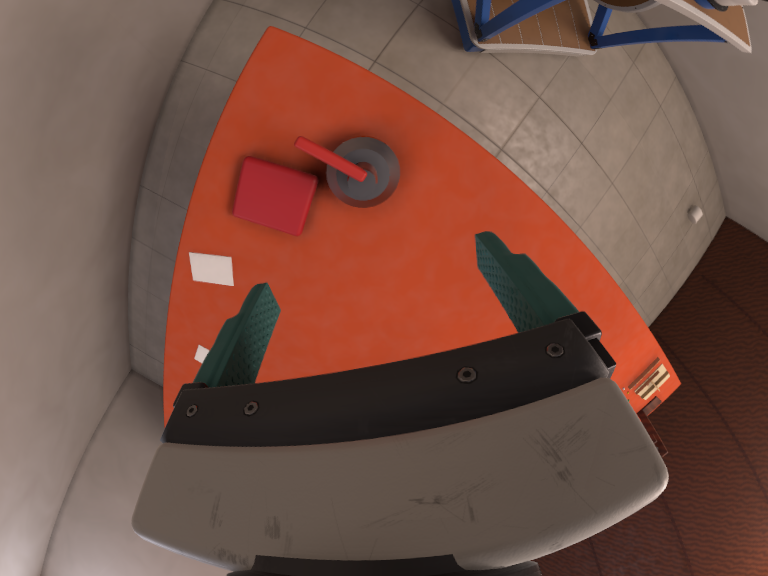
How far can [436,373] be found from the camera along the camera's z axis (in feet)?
0.199

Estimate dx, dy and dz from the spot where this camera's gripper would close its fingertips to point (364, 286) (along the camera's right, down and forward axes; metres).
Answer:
(-0.027, 0.005, 0.361)

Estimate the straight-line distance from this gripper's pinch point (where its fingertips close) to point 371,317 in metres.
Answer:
0.403

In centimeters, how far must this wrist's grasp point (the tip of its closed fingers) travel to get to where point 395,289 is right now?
36.8

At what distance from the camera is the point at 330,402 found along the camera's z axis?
0.060 meters

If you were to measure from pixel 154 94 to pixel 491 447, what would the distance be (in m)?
1.401

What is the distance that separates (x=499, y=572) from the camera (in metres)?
0.026

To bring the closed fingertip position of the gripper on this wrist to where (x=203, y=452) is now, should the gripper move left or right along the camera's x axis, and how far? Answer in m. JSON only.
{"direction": "left", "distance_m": 0.035}

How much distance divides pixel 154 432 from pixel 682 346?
3.812m

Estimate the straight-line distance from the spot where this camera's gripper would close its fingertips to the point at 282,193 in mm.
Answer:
313

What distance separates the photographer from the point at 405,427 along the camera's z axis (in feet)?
0.168

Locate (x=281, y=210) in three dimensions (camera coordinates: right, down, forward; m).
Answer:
(-0.153, -0.115, 0.413)

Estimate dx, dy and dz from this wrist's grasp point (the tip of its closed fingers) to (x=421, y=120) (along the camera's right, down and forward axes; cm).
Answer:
(6.0, -23.0, 21.9)

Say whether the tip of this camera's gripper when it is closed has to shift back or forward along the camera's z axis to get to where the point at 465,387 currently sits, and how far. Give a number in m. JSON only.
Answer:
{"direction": "back", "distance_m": 0.097}

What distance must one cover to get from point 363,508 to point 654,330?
8.712 feet

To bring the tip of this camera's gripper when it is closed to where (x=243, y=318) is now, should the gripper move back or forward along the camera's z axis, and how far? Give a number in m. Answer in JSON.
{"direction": "back", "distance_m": 0.028}

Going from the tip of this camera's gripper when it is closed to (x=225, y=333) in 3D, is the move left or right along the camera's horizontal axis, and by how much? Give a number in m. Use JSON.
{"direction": "left", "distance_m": 0.063}

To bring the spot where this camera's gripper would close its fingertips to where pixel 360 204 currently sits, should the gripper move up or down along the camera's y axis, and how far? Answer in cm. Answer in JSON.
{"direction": "up", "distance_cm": 10.7}

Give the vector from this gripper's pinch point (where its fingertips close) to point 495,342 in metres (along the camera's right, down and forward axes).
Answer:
(0.032, 0.020, -0.089)

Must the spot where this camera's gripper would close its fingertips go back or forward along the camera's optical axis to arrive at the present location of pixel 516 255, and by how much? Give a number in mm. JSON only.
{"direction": "back", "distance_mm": 37}
